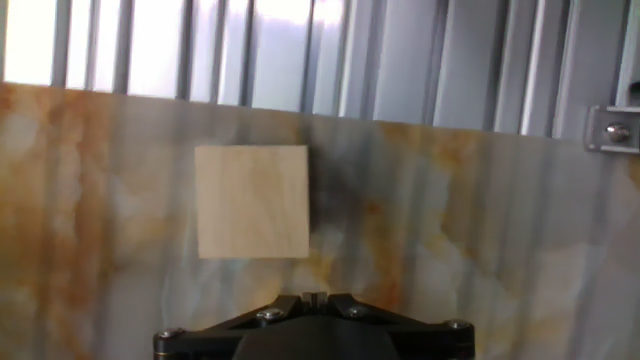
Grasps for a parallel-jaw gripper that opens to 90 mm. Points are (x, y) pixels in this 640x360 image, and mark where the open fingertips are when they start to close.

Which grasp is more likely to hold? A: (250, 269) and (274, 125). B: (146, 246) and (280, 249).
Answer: A

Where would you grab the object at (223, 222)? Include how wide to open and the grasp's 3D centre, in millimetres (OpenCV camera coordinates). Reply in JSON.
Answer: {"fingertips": [[189, 198], [328, 198]], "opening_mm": 82, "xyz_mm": [-38, 13, 269]}

